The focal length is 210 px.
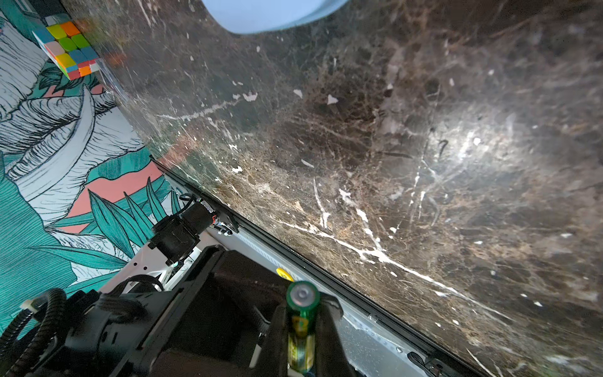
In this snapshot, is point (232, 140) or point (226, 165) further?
point (226, 165)

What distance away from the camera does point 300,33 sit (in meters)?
0.127

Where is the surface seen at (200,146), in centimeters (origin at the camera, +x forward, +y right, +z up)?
(34.6, -16.2, 7.2)

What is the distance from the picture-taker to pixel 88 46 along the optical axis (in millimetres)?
372

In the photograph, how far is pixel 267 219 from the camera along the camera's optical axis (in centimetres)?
35.9

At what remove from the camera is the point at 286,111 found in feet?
0.575

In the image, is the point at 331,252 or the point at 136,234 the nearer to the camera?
the point at 331,252

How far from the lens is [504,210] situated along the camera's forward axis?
11.6cm

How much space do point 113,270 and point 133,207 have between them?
0.689ft

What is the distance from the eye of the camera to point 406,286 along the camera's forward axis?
0.221 meters

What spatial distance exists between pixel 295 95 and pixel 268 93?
2.8 cm

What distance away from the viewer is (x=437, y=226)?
0.151m

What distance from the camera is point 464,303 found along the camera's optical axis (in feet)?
0.598

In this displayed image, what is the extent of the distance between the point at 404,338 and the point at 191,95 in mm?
412

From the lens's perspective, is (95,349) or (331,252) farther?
(331,252)

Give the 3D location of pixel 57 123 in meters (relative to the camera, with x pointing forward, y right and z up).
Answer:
(0.501, -0.574, 0.157)

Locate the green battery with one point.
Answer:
(301,296)

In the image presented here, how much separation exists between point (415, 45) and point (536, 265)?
137 millimetres
